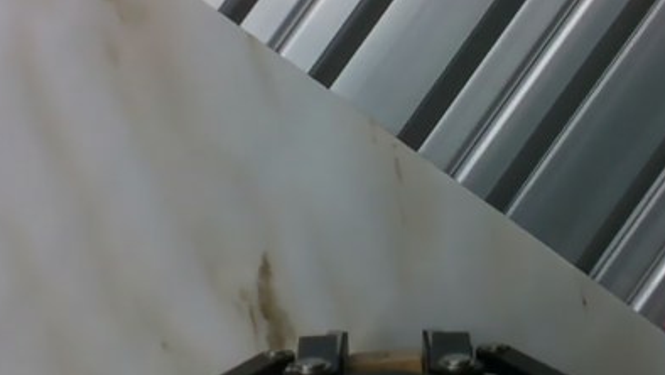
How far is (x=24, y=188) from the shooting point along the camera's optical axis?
28.5 cm

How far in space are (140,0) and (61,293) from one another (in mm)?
108

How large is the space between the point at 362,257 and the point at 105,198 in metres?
0.094

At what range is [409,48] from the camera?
274 millimetres

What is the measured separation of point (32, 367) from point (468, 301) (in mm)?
158

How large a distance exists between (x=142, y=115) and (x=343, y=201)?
0.079 meters

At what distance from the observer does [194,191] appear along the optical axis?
281 mm

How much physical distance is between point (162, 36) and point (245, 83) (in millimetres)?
34

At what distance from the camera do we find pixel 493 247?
0.903ft

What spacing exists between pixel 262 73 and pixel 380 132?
48mm

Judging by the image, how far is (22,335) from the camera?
289 millimetres

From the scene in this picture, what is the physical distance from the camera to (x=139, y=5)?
0.913ft

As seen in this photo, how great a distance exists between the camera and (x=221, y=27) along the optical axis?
0.277 meters

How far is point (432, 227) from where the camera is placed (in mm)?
276

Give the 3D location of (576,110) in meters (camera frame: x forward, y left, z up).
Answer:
(0.271, -0.089, 0.028)

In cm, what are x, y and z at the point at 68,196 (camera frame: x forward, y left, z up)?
(28.4, 9.4, -0.3)

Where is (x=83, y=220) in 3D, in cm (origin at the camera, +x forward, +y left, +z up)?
(28.4, 8.9, -1.1)

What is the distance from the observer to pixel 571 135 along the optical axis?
272mm
